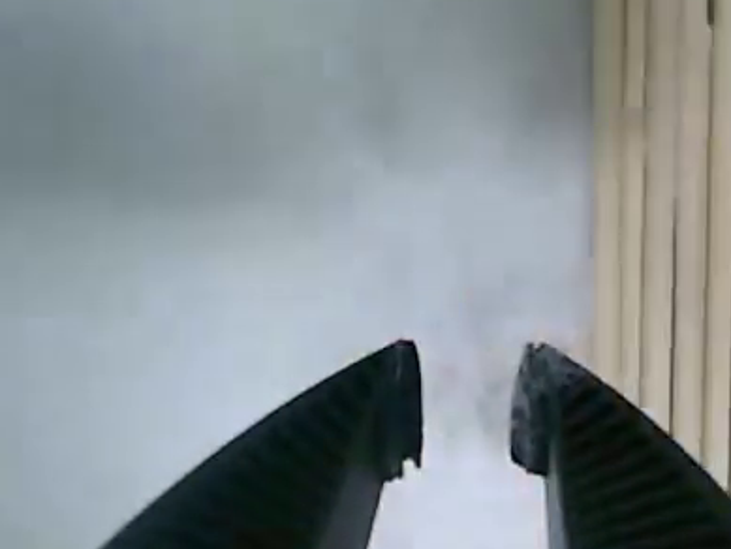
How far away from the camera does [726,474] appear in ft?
0.569

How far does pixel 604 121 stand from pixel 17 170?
0.349ft

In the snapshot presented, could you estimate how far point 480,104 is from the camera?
156 millimetres

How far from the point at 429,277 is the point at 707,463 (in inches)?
2.83

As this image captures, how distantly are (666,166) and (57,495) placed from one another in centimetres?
13.1

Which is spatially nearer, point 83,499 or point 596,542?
point 596,542

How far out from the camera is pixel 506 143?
15.7cm

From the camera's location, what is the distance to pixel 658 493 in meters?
0.097

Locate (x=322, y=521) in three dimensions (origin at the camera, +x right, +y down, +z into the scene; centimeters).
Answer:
(-0.5, 2.7, 9.7)

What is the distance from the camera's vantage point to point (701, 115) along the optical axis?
6.20 inches

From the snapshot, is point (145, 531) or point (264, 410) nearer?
point (145, 531)

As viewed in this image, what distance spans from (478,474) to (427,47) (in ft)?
0.279

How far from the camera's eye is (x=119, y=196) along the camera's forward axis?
157 mm

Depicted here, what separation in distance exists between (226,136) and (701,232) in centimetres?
9.4

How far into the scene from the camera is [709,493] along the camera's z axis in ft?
0.319

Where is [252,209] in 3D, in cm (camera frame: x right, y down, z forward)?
(-2.1, -1.2, 15.9)

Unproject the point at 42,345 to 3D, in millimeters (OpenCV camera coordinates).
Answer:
(-58, 13, 163)

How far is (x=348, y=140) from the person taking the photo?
0.156 meters

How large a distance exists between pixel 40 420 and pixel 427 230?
0.260ft

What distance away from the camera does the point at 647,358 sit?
0.168 m

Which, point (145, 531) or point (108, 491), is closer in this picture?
point (145, 531)
